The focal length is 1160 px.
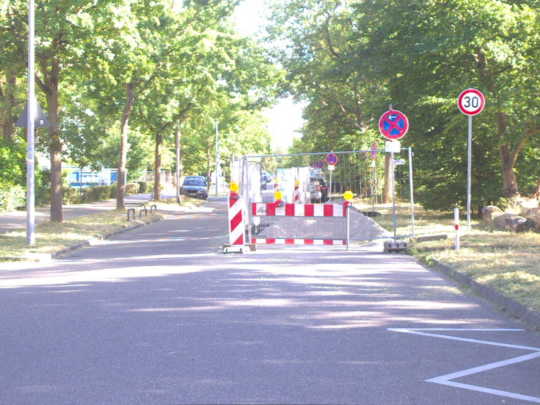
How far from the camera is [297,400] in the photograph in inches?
318

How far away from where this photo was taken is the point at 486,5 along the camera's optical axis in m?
30.3

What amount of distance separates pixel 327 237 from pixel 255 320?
16.7 m

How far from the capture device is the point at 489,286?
49.9 feet

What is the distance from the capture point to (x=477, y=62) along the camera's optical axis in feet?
107

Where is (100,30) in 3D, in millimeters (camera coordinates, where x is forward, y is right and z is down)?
(30523, -4476, -4511)

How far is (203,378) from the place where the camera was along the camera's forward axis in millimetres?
8940

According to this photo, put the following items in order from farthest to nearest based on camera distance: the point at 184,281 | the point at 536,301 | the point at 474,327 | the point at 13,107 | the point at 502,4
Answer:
1. the point at 13,107
2. the point at 502,4
3. the point at 184,281
4. the point at 536,301
5. the point at 474,327

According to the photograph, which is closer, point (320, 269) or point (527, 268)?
point (527, 268)

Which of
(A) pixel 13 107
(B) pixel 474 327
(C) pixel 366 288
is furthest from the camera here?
(A) pixel 13 107

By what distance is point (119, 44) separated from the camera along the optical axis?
3220 centimetres

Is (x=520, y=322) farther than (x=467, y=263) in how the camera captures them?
No

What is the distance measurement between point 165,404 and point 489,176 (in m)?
30.6

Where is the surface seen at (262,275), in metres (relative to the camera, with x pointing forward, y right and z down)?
(18.08, -0.11, 1.14)

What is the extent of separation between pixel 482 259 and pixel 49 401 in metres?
12.0

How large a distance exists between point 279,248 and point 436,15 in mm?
12375

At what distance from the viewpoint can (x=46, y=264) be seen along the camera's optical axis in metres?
22.7

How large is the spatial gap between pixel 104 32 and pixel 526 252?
15669mm

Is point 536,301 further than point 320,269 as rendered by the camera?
No

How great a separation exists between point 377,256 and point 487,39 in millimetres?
9362

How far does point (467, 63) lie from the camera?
116ft

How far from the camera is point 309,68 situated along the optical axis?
207 ft

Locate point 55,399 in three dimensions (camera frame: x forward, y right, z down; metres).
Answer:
(8.14, -1.51, 1.38)
